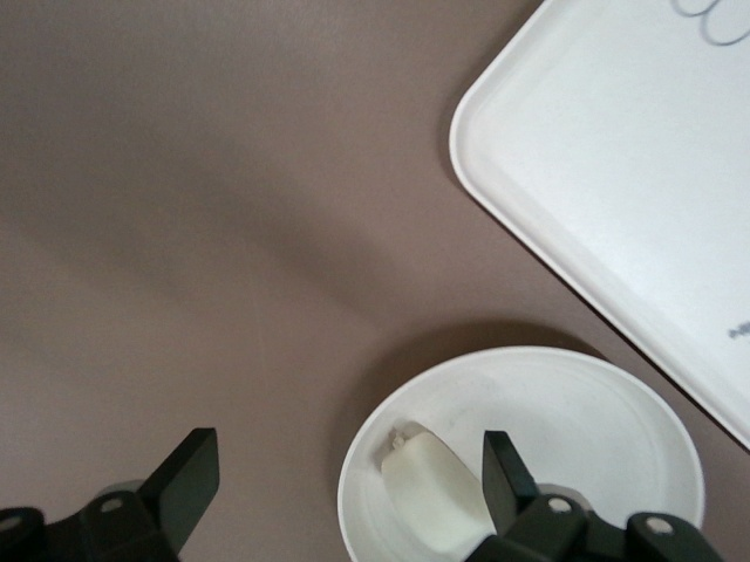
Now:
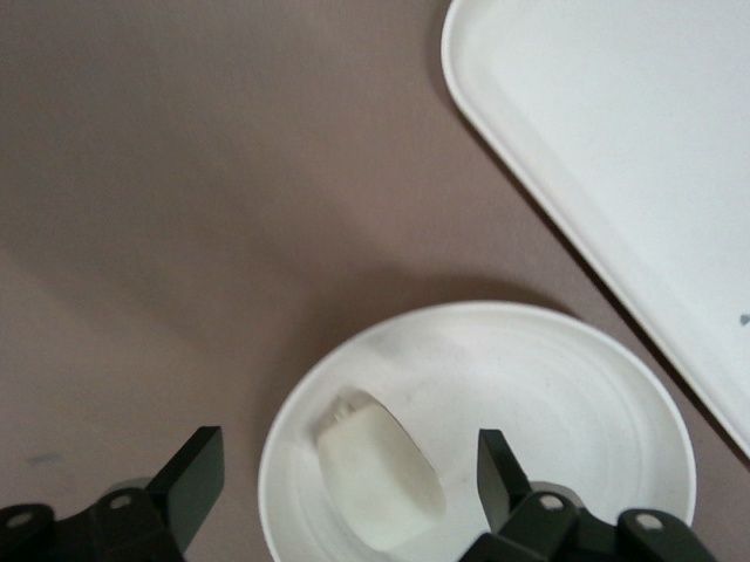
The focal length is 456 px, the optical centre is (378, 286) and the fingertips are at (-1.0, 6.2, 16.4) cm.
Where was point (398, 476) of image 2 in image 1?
[449, 488]
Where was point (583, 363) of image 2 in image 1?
[595, 385]
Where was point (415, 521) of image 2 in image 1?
[467, 526]
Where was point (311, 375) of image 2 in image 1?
[373, 414]
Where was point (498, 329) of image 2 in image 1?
[522, 364]
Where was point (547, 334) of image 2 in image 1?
[562, 363]
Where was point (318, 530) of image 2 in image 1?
[387, 539]
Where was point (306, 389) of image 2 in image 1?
[369, 425]
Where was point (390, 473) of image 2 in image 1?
[443, 487]
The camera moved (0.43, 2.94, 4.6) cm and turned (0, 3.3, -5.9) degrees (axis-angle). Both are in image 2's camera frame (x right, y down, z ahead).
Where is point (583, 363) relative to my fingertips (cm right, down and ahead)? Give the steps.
Match in image 1: (595, 385)
Lens distortion: small
Without the rotation = (595, 385) rotated by (0, -3.3, 5.9) degrees = (553, 403)
Shift in y = 403 - 363 = 40 px
Pixels from centre = 403 - 286 = 117 px
Depth = (focal length * move down - pixels from centre * move ahead) / shift = (456 * 2.94 - 117 * 4.6) / 40 = (1340.64 - 538.2) / 40 = 802.44 / 40 = 20.1 cm
Right of the camera = (x - centre x) * depth / focal length = (583 - 378) * 20.1 / 456 = 9.0 cm
Down from the camera = (y - centre y) * depth / focal length = (363 - 286) * 20.1 / 456 = 3.4 cm
Offset = (right, down, depth) - fingertips = (9.0, 3.4, 20.1) - (-1.0, 6.2, 16.4) = (10.0, -2.8, 3.7) cm
Between the fingers? no
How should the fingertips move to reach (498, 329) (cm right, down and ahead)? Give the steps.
Match in image 1: (522, 364)
Lens distortion: small
Without the rotation = (522, 364) rotated by (0, -3.3, 5.9) degrees = (485, 376)
Shift in y = 376 - 329 = 47 px
Pixels from centre = 376 - 286 = 90 px
Depth = (focal length * move down - pixels from centre * move ahead) / shift = (456 * 2.94 - 90 * 4.6) / 47 = (1340.64 - 414) / 47 = 926.64 / 47 = 19.7 cm
Right of the camera = (x - centre x) * depth / focal length = (498 - 378) * 19.7 / 456 = 5.2 cm
Down from the camera = (y - centre y) * depth / focal length = (329 - 286) * 19.7 / 456 = 1.9 cm
Offset = (right, down, depth) - fingertips = (5.2, 1.9, 19.7) - (-1.0, 6.2, 16.4) = (6.2, -4.3, 3.3) cm
Between the fingers? no
